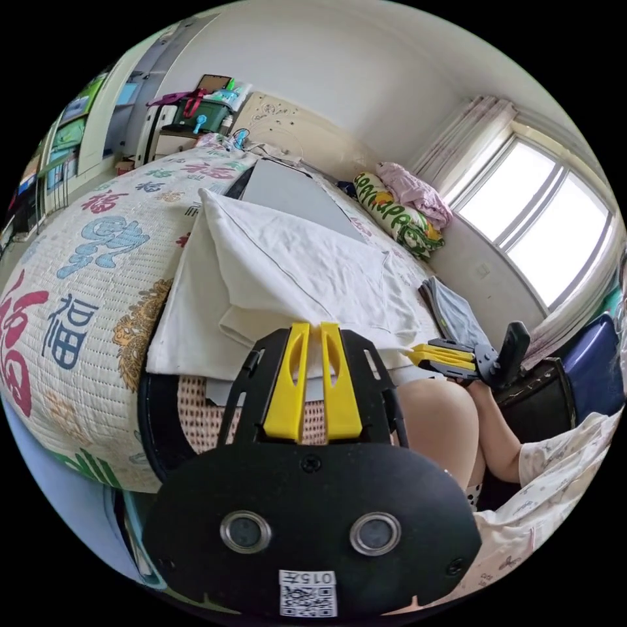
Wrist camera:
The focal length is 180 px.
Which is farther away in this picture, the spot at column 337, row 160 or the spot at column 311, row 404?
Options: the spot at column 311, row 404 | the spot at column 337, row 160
the spot at column 337, row 160
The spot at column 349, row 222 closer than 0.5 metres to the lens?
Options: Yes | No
No
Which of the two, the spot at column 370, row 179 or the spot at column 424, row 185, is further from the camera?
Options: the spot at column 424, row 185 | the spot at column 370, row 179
the spot at column 370, row 179
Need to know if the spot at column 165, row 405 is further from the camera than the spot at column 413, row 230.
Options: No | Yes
No
